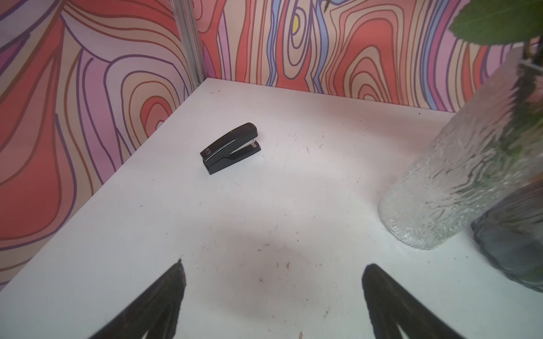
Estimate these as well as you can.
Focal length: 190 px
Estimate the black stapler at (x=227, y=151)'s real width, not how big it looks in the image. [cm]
Approximately 4.7 cm.
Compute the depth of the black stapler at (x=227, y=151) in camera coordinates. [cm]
Approximately 30.8 cm.
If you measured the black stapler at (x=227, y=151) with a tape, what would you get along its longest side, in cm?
Approximately 9.7 cm.
